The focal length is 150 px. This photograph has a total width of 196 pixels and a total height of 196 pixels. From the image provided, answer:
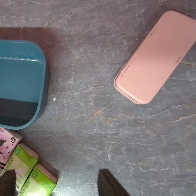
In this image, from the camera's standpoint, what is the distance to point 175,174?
1.020ft

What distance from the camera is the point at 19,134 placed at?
0.993ft

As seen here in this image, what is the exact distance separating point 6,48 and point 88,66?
0.187 meters

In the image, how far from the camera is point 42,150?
0.989ft

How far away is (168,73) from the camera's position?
300 millimetres

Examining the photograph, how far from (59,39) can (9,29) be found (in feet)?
0.467

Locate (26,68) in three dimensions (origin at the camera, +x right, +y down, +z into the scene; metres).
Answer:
(-0.169, -0.066, 0.316)

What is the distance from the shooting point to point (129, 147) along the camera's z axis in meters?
0.312

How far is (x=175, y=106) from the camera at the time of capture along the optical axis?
0.324m

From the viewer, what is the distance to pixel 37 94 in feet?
1.022

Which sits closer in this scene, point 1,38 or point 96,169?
point 96,169

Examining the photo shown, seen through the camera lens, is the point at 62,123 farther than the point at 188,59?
No

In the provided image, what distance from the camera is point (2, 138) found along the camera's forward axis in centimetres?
27.2

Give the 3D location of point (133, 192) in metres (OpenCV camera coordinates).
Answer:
(0.060, 0.163, 0.304)

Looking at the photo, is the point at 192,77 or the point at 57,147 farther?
the point at 192,77

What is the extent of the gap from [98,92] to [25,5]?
27.9cm

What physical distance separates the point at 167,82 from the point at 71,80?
18.3cm

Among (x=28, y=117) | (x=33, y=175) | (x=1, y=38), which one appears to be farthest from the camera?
(x=1, y=38)

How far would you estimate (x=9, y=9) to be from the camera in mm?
335

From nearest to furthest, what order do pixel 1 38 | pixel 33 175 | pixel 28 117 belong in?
pixel 33 175, pixel 28 117, pixel 1 38

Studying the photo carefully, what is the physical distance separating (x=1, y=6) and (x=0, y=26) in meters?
0.055

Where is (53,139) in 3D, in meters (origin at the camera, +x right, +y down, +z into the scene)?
(-0.096, 0.085, 0.305)

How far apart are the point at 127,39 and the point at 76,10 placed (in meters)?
0.131
